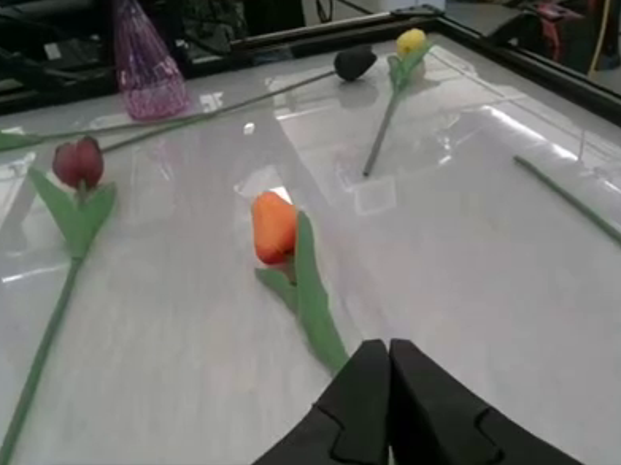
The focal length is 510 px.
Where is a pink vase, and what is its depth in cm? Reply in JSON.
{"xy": [151, 83], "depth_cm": 55.5}
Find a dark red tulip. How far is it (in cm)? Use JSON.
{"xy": [77, 165], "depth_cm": 42.7}
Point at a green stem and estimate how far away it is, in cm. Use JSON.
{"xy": [24, 402], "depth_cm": 25.2}
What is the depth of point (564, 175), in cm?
35.8
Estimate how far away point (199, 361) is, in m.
0.264
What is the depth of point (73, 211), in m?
0.388
